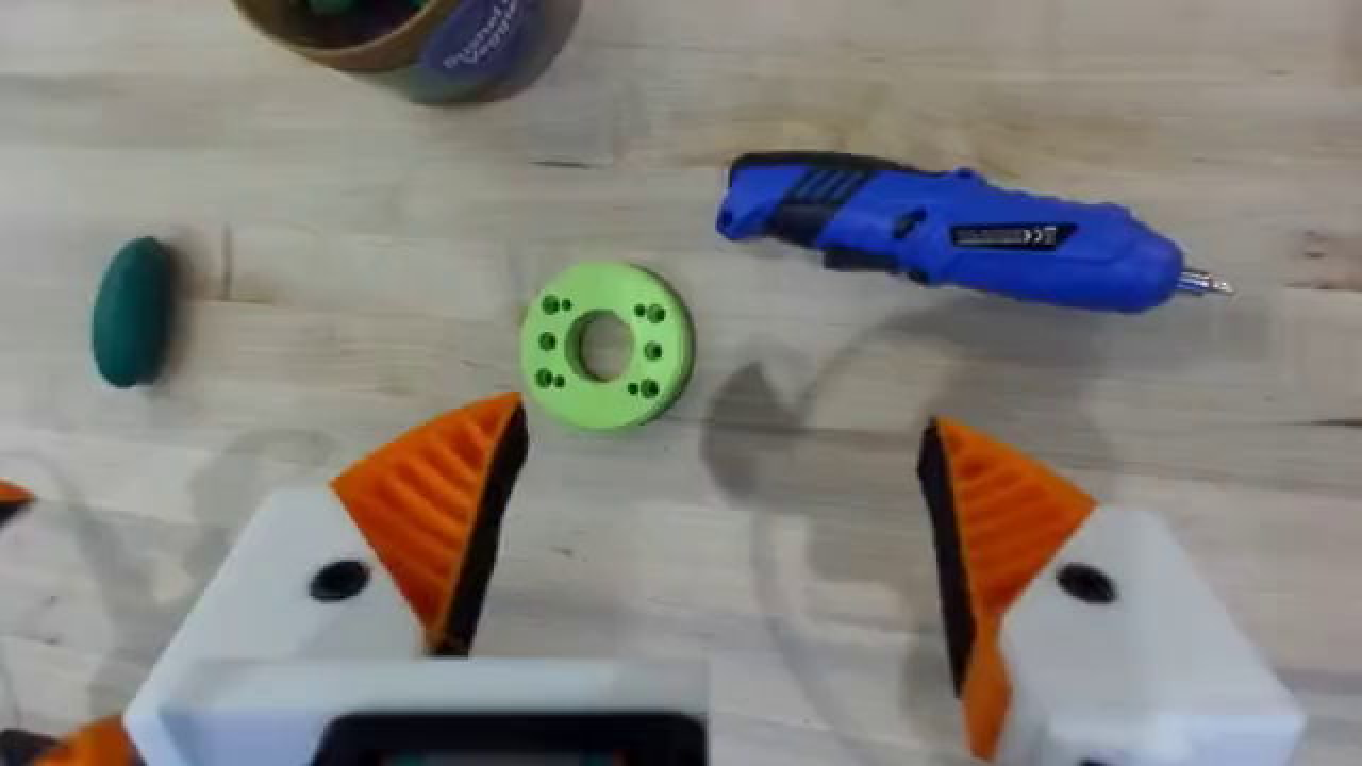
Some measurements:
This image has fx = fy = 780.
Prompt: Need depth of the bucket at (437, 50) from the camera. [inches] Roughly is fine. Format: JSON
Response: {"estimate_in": 14}

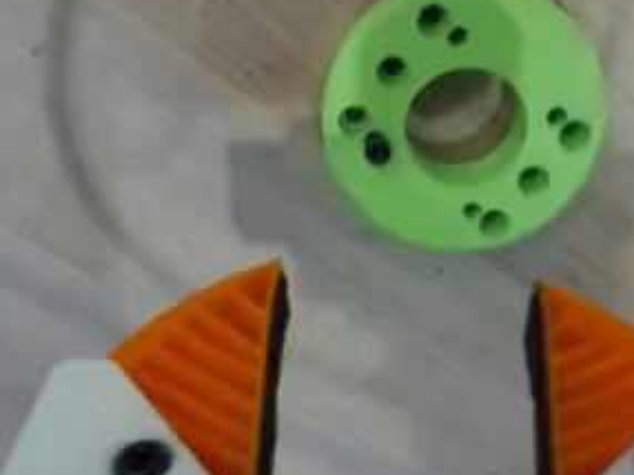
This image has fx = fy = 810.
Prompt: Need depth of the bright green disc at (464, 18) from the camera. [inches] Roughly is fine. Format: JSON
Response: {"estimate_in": 9}

